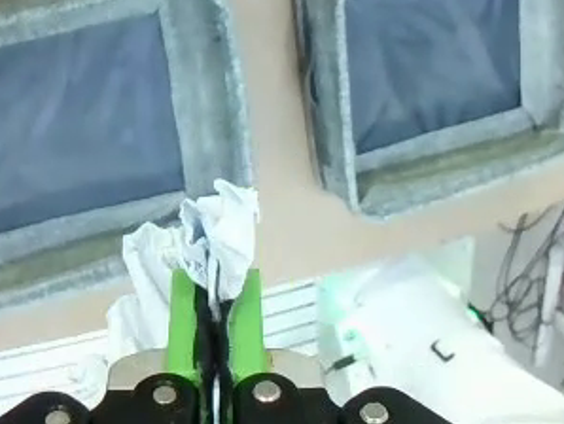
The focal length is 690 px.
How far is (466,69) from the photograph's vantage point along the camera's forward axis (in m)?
0.644

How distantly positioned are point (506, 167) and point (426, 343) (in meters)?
0.259

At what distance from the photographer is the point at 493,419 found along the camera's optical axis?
67.6 cm

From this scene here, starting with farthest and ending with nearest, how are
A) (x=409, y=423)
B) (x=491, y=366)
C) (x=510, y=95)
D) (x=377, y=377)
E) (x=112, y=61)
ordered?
(x=377, y=377), (x=491, y=366), (x=510, y=95), (x=112, y=61), (x=409, y=423)

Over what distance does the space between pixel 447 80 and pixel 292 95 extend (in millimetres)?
159

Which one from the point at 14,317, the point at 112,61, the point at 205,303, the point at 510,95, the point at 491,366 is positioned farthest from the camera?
the point at 491,366

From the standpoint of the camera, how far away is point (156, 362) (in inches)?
4.85

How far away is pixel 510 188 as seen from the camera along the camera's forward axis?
741 mm

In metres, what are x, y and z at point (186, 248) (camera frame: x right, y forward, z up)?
(-0.021, 0.148, -0.008)

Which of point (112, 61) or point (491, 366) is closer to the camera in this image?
point (112, 61)

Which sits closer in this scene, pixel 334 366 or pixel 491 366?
pixel 491 366

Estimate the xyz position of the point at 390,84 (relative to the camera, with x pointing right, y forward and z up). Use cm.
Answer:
(10.1, 61.7, 11.4)

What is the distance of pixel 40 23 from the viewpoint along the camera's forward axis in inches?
18.88

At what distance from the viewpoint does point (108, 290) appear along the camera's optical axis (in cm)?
60.8

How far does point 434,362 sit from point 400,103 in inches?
12.56

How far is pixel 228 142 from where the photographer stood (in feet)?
1.791

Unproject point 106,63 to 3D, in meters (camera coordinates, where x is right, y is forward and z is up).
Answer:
(-0.136, 0.515, 0.115)

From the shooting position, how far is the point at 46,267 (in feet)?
1.754

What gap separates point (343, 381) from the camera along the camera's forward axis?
93.1 cm

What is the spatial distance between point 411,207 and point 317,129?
107 millimetres

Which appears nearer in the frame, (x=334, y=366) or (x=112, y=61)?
(x=112, y=61)

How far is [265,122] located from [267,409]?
0.499m

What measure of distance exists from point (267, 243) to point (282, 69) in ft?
0.547
